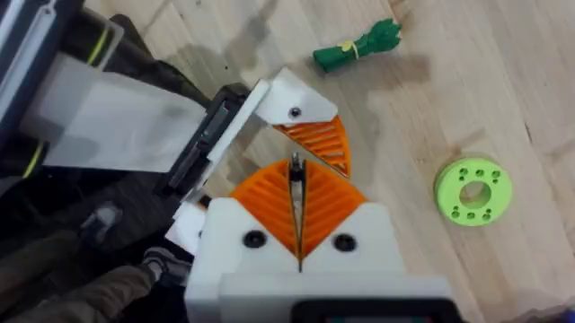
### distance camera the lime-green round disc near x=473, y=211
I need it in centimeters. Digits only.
41.6

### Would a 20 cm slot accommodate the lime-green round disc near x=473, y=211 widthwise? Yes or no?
yes

